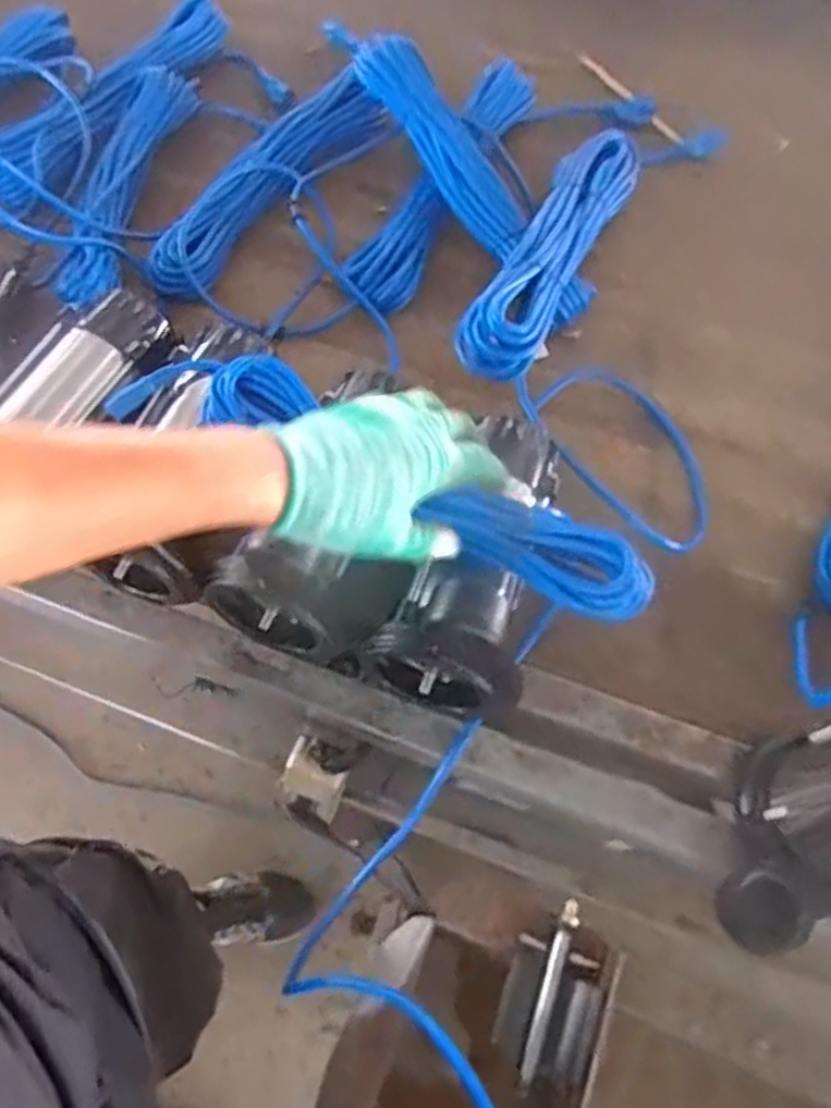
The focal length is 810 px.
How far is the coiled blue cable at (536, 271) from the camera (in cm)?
76.0
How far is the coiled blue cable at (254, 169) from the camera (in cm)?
84.8
